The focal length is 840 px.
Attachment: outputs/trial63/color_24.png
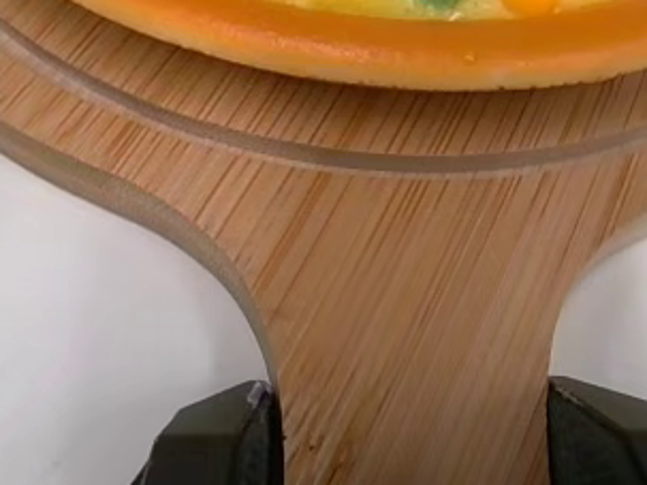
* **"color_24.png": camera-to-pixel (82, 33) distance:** 0.117 m
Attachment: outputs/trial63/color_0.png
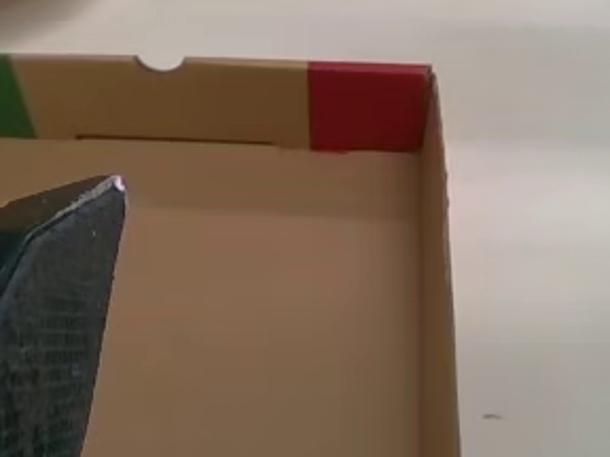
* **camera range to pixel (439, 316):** 0.271 m
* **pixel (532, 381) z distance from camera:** 0.285 m
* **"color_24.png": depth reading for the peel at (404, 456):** 0.093 m
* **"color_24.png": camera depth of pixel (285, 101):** 0.112 m
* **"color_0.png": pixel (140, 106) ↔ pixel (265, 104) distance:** 0.051 m
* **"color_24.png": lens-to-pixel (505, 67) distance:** 0.103 m
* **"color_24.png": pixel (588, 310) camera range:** 0.123 m
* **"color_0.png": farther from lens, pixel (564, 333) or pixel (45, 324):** pixel (564, 333)
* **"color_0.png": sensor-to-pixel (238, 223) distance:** 0.326 m
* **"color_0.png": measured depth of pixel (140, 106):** 0.339 m
